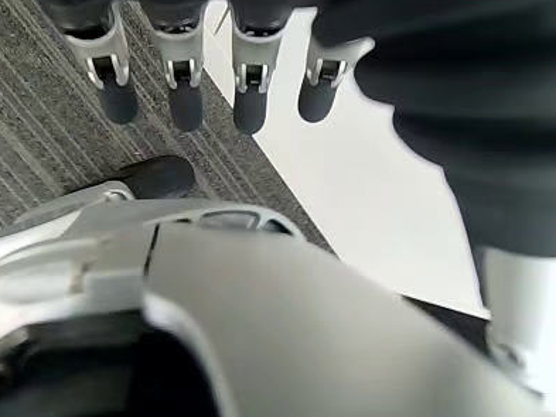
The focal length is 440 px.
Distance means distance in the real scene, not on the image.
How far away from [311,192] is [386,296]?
570 mm

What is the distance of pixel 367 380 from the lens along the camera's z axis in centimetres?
7.2

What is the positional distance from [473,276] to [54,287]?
435 millimetres

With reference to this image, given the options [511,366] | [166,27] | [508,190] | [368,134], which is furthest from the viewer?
[368,134]

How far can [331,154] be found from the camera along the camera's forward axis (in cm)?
52.7

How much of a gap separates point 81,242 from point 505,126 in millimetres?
82

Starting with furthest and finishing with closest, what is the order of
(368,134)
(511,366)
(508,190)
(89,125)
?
(89,125) > (368,134) > (511,366) > (508,190)

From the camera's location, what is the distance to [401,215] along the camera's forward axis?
0.486 metres

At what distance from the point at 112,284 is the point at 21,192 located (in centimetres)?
55.3

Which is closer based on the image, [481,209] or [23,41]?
[481,209]

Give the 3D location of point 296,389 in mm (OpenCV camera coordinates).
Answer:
(3, 27, 65)

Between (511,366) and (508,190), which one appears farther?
(511,366)

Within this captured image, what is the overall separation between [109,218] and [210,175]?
20.11 inches

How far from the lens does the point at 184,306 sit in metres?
0.076

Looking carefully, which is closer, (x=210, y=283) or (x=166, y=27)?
(x=210, y=283)

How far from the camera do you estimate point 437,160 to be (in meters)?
0.070

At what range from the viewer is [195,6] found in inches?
4.73

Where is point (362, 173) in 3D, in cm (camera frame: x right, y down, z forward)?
(9.2, -3.9, 49.6)

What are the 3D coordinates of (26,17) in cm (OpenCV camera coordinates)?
(-31.6, -23.8, 54.7)

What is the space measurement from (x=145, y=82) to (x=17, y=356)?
1.871 feet

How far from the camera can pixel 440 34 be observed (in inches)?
2.40

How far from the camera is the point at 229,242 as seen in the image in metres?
0.096

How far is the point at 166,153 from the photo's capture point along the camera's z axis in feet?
1.964
